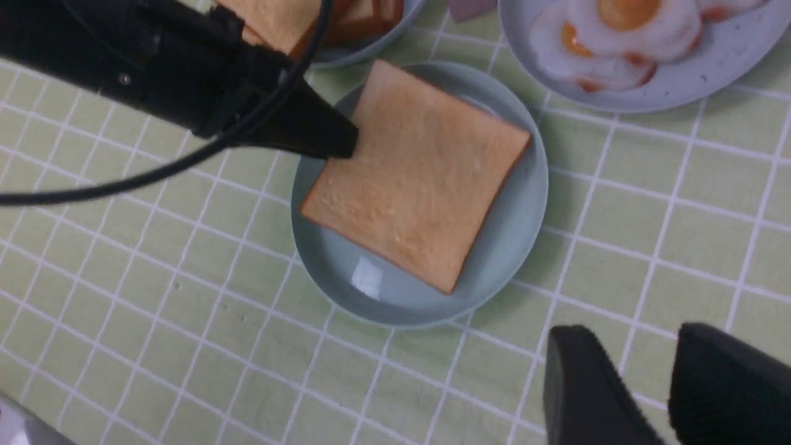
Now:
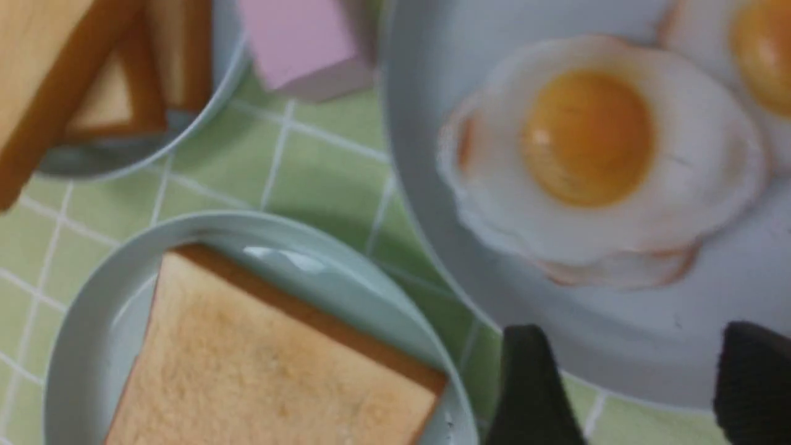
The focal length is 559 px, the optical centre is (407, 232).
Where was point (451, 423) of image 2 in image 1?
[528, 168]
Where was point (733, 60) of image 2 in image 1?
out of view
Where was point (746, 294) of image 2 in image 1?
[681, 83]
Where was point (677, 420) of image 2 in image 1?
[652, 154]
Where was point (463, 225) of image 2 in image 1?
[536, 66]
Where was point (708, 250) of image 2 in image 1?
[660, 64]
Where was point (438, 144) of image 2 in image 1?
[523, 34]
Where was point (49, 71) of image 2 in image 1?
out of view
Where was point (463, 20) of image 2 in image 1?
out of view
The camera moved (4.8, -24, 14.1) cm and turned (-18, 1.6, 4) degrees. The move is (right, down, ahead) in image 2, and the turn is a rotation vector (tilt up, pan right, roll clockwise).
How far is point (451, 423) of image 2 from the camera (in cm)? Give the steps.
Match in image 1: (528, 168)
Lens distortion: small
With the camera's turn undone = (528, 168) rotated by (18, -1.6, -4) degrees = (511, -31)
Disparity in y = -31 − 423 = -454 px
Pixels from centre = -31 − 232 = -263 px
Depth = (focal length × move down − pixels from centre × move ahead) ÷ disparity = (559 × (-24) − (-263) × 14.1) ÷ (-454) = (-13416 − (-3708.3)) ÷ (-454) = -9707.7 ÷ (-454) = 21.4 cm
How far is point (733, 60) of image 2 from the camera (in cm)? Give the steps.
Match in image 1: out of view, so can't triangulate
Estimated depth ≈ 17.0 cm
